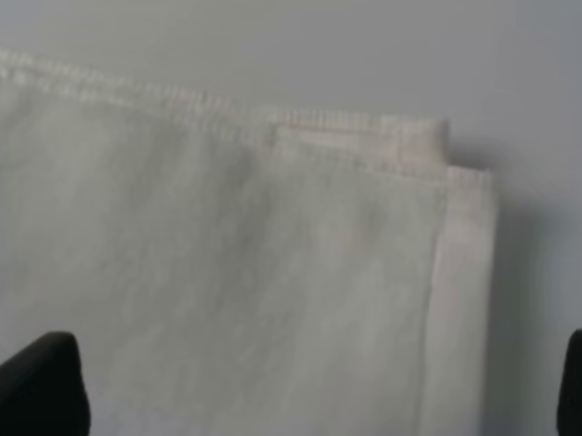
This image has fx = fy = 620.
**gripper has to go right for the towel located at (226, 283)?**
no

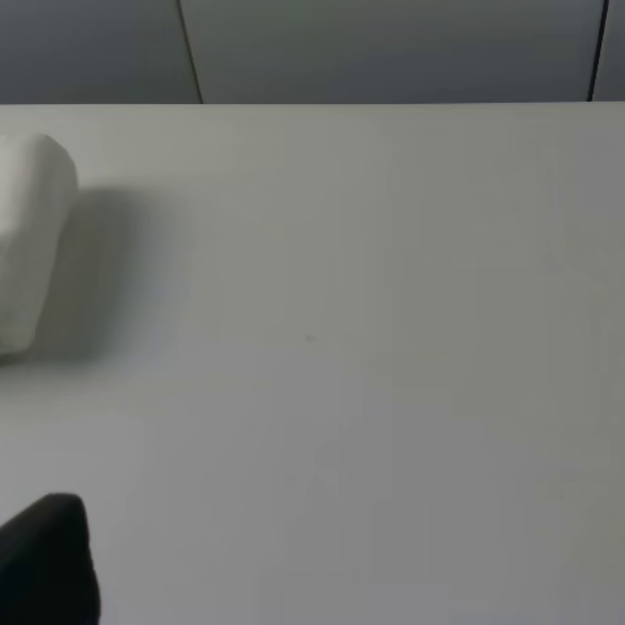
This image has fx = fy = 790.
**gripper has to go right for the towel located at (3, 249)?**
no

